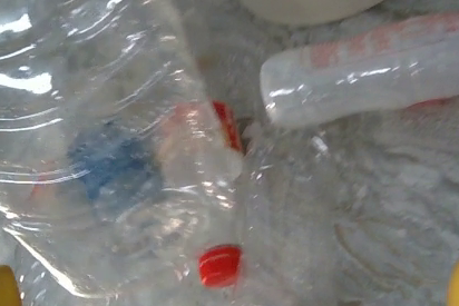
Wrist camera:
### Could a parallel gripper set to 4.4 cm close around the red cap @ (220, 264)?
Yes

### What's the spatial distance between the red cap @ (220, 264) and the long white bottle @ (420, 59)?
Estimated: 17.3 cm.

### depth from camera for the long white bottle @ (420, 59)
The long white bottle @ (420, 59) sits about 25.2 cm away.

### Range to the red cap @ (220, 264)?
27.2 cm.

